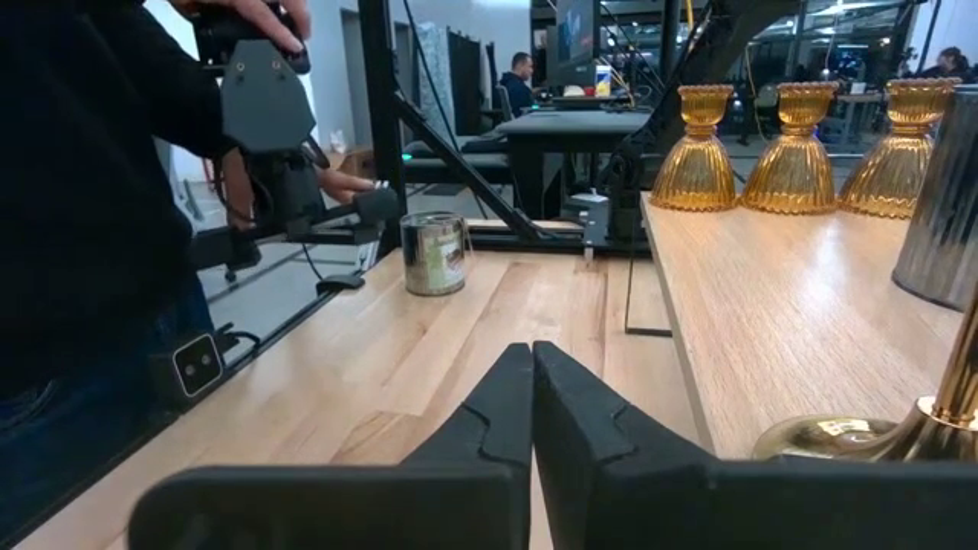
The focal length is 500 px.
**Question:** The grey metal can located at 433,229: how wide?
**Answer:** about 7.6 cm

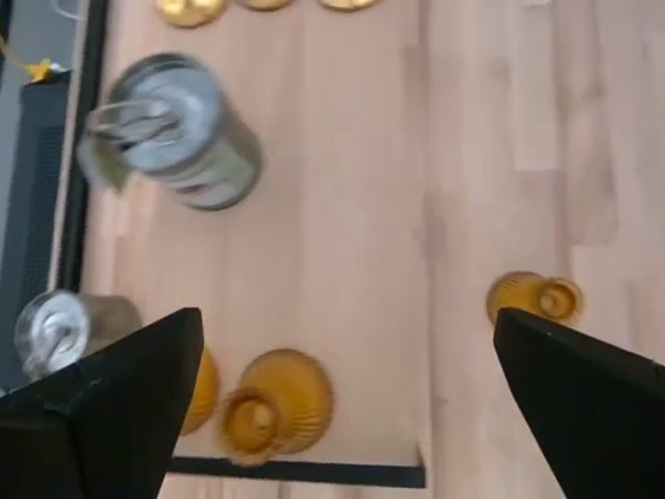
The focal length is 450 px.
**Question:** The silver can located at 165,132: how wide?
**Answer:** about 7.5 cm

